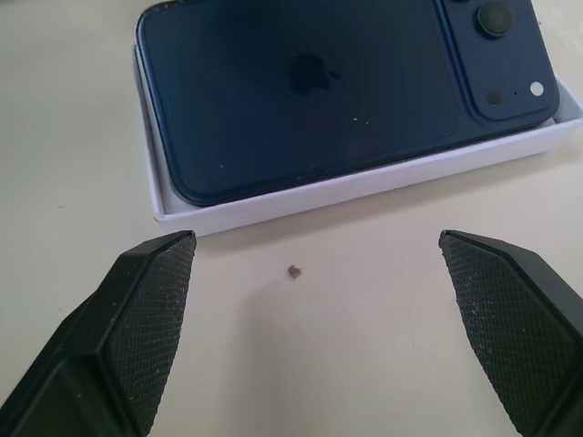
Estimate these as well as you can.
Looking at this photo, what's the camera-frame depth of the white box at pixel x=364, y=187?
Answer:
14.3 cm
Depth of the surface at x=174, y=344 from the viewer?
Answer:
8.3 cm
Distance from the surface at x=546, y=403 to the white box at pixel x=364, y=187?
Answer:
9.4 cm
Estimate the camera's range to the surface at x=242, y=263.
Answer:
14.1 cm
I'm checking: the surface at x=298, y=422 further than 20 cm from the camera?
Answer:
no
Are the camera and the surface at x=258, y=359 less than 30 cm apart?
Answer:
yes
